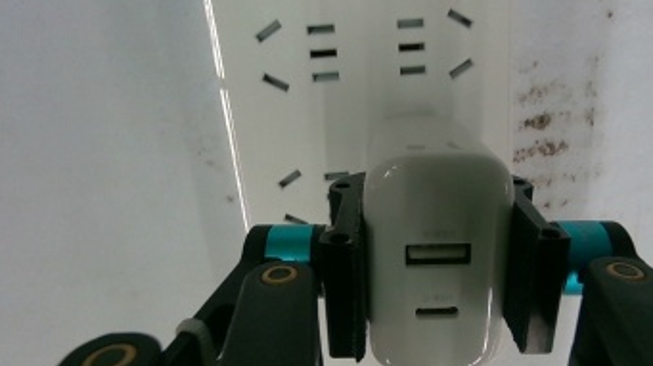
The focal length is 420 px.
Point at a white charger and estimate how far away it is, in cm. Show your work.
Location: (439, 184)
Edges: (368, 243), (506, 243)
Size in pixels = 506 - 368 = 138 px
Real size ≈ 3.0 cm
Distance from the camera = focal length * real size / size in pixels = 420 * 3.0 / 138 = 9.1 cm
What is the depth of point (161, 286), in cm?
16.4
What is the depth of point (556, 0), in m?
0.146
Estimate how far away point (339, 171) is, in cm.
12.8
